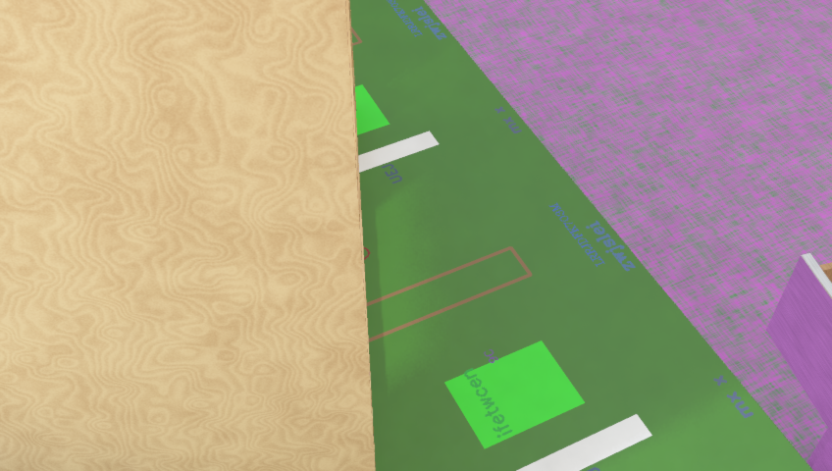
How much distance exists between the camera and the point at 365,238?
90.9cm

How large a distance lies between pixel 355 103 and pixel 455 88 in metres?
0.109

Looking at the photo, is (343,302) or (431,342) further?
(431,342)

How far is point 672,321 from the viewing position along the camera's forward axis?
85.0 cm

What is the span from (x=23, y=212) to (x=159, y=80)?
0.299ft

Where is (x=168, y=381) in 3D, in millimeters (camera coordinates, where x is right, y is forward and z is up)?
(-122, 493, -72)

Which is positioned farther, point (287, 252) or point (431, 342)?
point (431, 342)

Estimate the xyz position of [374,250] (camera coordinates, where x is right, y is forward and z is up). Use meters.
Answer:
(-0.038, 0.900, -0.014)

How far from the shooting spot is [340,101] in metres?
0.363

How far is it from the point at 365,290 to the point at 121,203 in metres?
0.469

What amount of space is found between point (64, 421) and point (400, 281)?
0.405 meters

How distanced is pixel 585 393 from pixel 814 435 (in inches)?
42.10

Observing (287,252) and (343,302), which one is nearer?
(287,252)

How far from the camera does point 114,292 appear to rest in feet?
1.433

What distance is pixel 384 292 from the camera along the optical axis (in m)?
0.869

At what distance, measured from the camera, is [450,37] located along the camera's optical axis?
1.097m

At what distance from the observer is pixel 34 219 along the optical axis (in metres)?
0.398

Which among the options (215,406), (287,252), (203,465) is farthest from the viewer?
(203,465)

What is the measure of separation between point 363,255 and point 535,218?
0.547ft

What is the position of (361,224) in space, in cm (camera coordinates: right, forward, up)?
(-4.9, 90.3, 1.0)

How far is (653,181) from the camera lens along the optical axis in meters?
2.087

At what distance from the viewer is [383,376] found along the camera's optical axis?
0.814 m

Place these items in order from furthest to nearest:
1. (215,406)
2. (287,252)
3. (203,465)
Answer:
(203,465) > (215,406) > (287,252)
